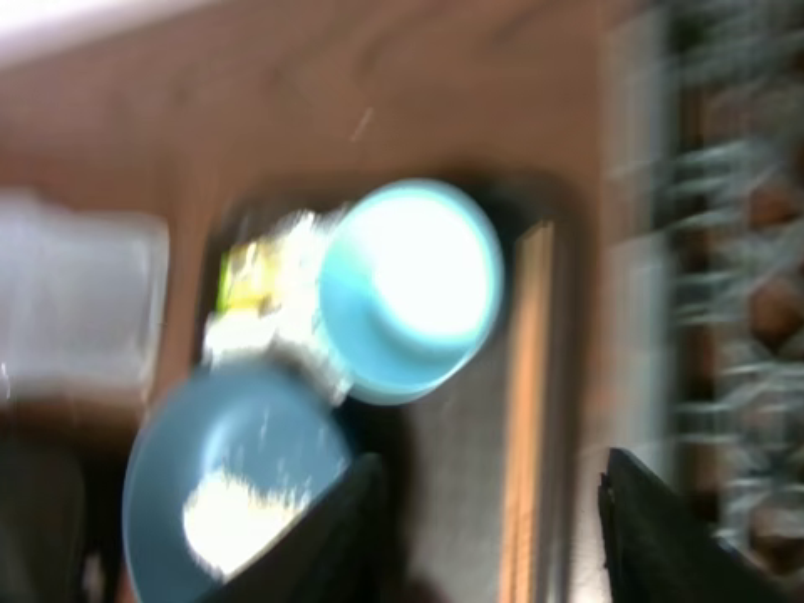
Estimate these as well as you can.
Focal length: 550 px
<question>Is the small light-blue cup at (412, 265) on the gripper's line, within 30 millimetres? Answer in JSON.</question>
<answer>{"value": false}</answer>
<question>Is the gripper going to be short of the small light-blue cup at (412, 265) even after moving 140 millimetres in the direction it points? Answer in JSON.</question>
<answer>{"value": true}</answer>
